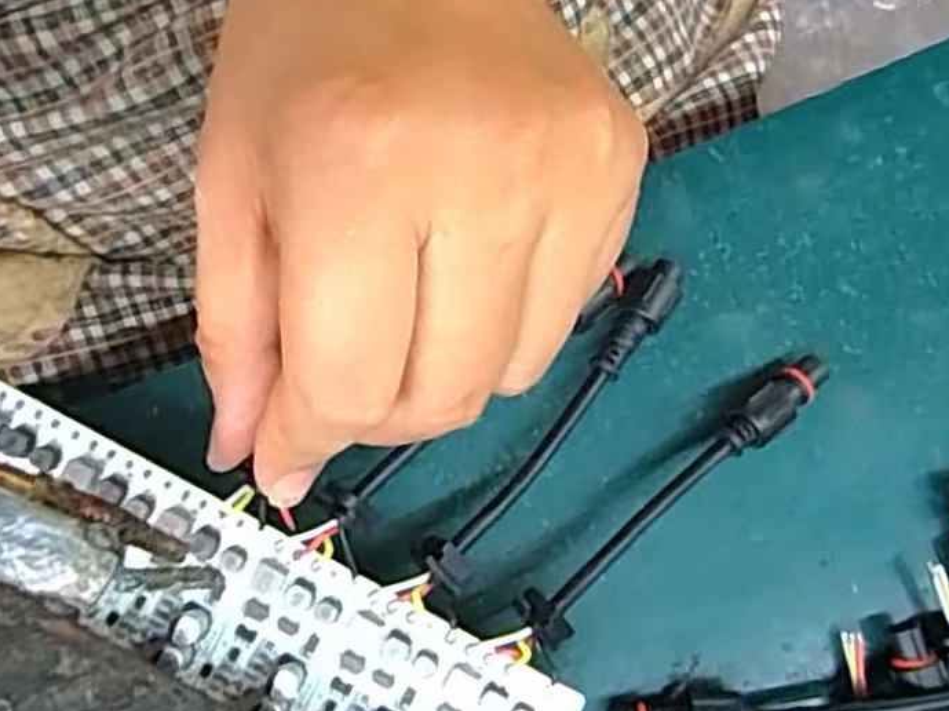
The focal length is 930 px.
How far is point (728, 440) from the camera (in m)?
0.21
